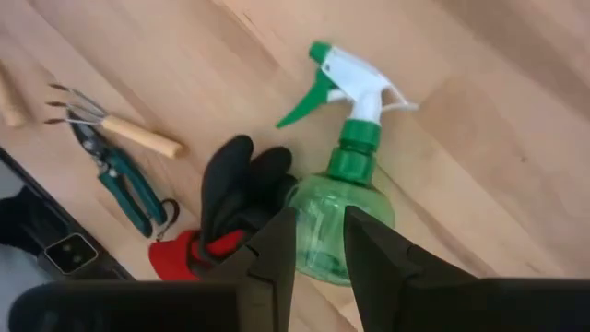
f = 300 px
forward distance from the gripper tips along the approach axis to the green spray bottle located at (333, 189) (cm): 9.3
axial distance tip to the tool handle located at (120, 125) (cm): 20.5
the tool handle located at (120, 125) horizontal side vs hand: left
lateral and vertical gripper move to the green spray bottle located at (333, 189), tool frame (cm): right: 1.7; down: 3.2
